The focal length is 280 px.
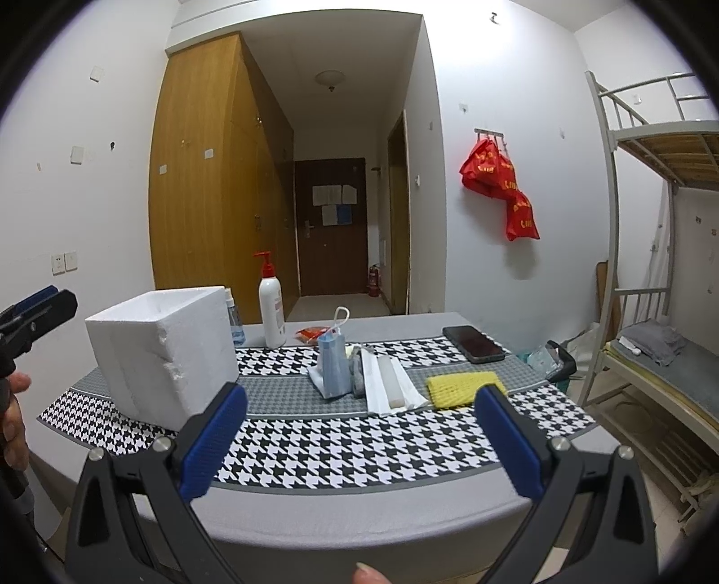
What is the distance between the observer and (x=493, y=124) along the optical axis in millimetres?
1245

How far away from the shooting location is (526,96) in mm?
1178

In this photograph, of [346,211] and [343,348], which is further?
[346,211]

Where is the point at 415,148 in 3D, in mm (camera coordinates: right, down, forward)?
(410, -1166, 1784)

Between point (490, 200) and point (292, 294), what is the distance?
279.5 centimetres

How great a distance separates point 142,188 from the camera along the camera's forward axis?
48.43 inches

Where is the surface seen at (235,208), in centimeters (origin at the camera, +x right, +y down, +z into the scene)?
(-82.3, -64.0, 160.5)

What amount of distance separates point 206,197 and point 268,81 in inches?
65.41

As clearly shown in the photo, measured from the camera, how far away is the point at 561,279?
152.7 cm

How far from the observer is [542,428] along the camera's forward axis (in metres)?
0.270

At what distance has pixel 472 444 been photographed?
0.271 metres

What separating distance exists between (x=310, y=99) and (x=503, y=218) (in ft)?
8.508

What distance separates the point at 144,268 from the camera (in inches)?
53.47

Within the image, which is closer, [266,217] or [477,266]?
[477,266]

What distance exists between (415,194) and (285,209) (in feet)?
6.144

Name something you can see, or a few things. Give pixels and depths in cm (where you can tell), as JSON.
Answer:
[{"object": "grey metal bunk bed", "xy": [652, 269]}, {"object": "dark brown door", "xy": [333, 224], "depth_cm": 389.4}, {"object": "dome ceiling lamp", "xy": [330, 79], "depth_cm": 200.5}, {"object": "tall wooden wardrobe", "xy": [211, 170], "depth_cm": 132.5}]

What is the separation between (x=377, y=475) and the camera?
24.1 centimetres
